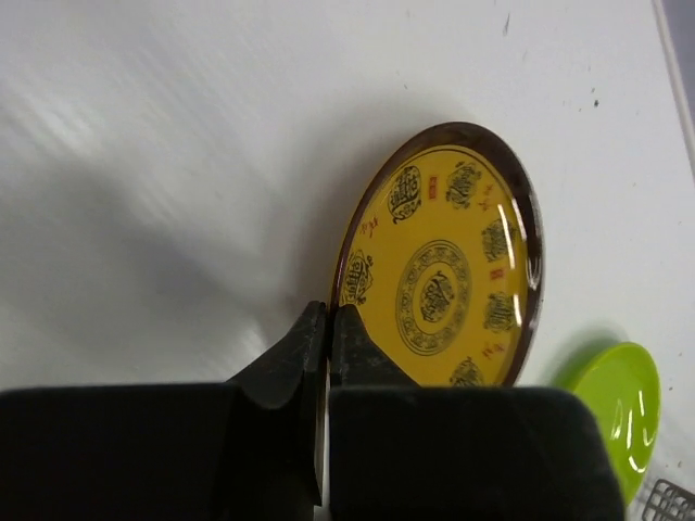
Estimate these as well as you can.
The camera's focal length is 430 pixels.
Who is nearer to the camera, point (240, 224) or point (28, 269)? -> point (28, 269)
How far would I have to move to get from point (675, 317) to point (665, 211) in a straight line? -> 10.3 cm
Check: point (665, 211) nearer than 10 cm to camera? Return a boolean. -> false
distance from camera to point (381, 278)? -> 17.5 cm
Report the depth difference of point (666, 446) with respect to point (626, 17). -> 12.2 cm
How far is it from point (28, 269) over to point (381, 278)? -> 11.9 cm
